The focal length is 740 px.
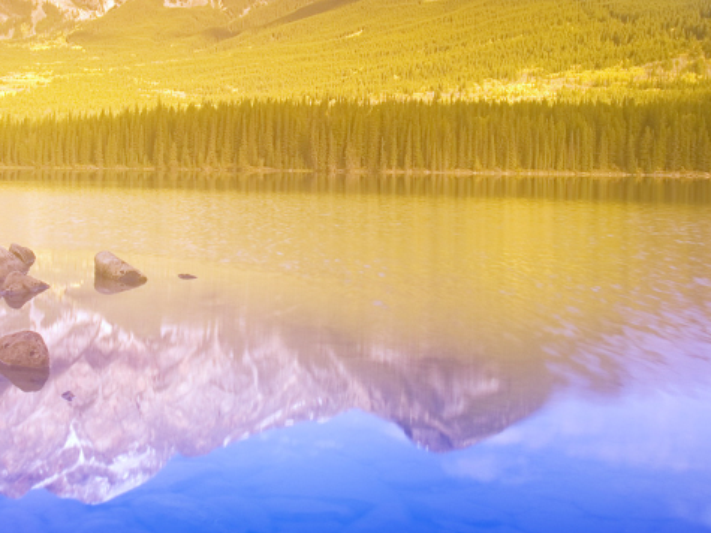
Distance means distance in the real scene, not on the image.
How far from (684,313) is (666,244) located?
13358 mm

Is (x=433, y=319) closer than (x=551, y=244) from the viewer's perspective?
Yes

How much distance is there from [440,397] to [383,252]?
15.3 metres

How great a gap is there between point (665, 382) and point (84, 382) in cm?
904

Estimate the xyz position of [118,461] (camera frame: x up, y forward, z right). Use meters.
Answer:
(-2.28, 8.46, -2.76)

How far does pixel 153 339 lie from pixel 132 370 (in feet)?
6.48

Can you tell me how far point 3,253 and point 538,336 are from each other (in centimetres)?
1337

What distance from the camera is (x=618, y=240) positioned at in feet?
105

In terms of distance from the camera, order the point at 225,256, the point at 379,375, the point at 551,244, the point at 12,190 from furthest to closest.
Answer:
1. the point at 12,190
2. the point at 551,244
3. the point at 225,256
4. the point at 379,375

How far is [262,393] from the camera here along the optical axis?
1113cm

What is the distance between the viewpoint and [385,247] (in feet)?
90.7

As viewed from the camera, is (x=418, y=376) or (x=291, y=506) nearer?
(x=291, y=506)

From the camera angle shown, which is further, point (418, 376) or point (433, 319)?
point (433, 319)

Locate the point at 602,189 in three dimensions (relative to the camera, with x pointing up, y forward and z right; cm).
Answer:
(761, 7563, 2241)

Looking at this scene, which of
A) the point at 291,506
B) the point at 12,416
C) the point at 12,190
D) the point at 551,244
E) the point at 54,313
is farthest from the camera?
the point at 12,190

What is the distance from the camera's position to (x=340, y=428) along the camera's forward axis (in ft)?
32.8

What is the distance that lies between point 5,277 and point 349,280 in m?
9.23

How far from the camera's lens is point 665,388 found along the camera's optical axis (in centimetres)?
1276

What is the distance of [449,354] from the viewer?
13665 millimetres

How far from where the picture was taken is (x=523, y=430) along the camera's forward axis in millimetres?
10388

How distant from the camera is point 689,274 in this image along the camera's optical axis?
23.8 m

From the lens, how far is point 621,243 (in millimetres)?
31001

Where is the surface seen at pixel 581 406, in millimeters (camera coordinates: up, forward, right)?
(-1897, 11521, 3014)
